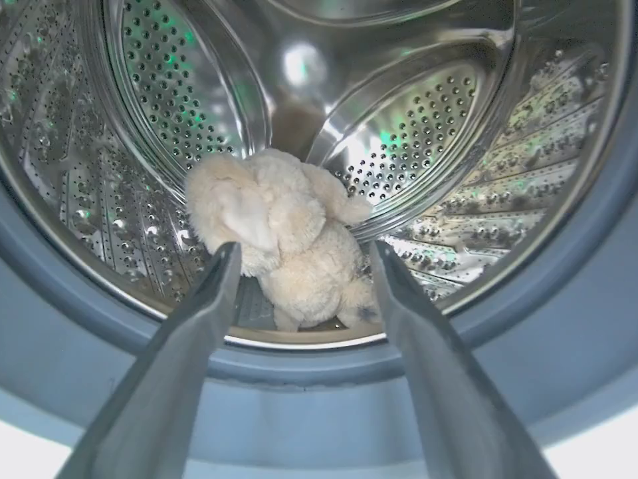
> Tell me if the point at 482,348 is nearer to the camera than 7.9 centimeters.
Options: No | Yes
No
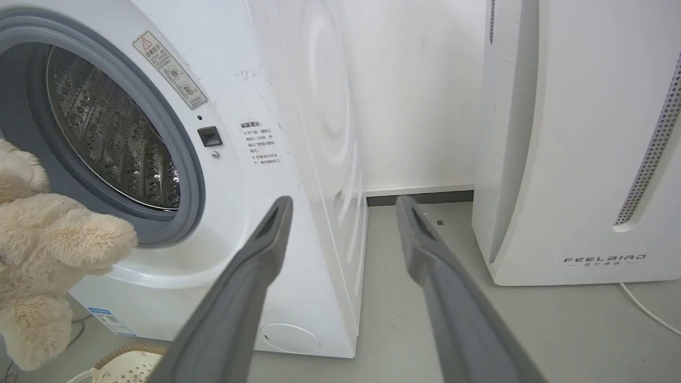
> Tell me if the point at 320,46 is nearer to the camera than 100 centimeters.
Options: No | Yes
Yes
